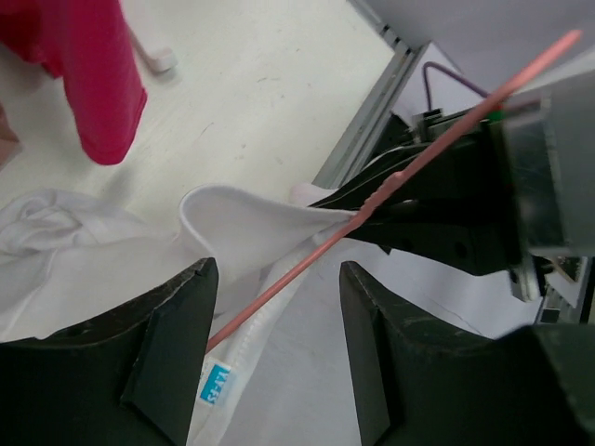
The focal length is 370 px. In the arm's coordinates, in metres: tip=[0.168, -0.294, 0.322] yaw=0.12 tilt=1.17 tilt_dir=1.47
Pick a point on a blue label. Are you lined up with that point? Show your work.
Blue label: at (219, 373)
Where the gripper would land, going straight down: (226, 279)
Offset right in the image ~ 0.000 m
Offset up in the image ~ -0.052 m
Image right, in the arm's axes = (cos(yaw), sin(yaw)) = (cos(0.12), sin(0.12)) = (0.993, 0.120)
Image up, in the arm's axes = (-sin(yaw), cos(yaw)) = (-0.120, 0.993)
Move = offset right * image right + offset up * image up = 0.000 * (0.993, 0.120) + (-0.052) * (-0.120, 0.993) = (0.006, -0.052) m
Target = tip + move = (0.168, -0.294) + (0.006, -0.052) = (0.174, -0.346) m
Distance to move = sqrt(0.006**2 + (-0.052)**2) = 0.052 m
Lined up (within 0.02 m)? 0.052 >= 0.02, so no
